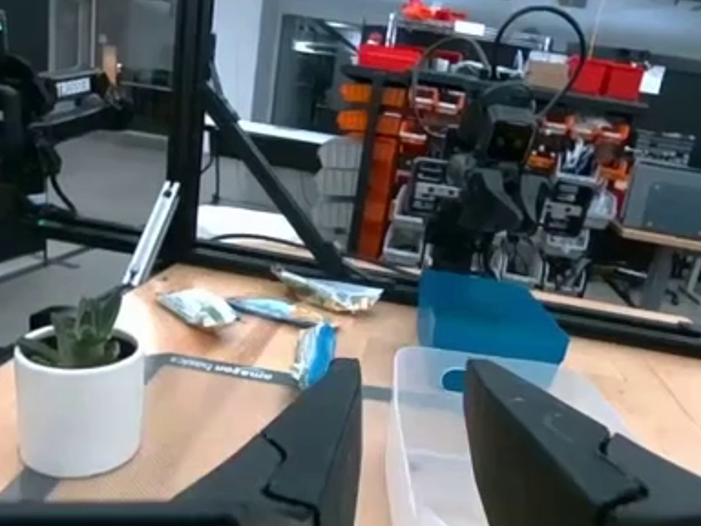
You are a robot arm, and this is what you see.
Identify whichever of the point at (x=72, y=326) and the point at (x=650, y=55) lies farther from the camera. Answer: That's the point at (x=650, y=55).
Compute the norm of the vector from the point at (x=402, y=0) to the point at (x=650, y=55). Answer: Looks like 201 cm.
Guess how far the point at (x=130, y=435) is from the lens. Answer: It's about 38 cm away.
How far away from the viewer does the point at (x=687, y=10) sit? Answer: Roughly 453 cm from the viewpoint.
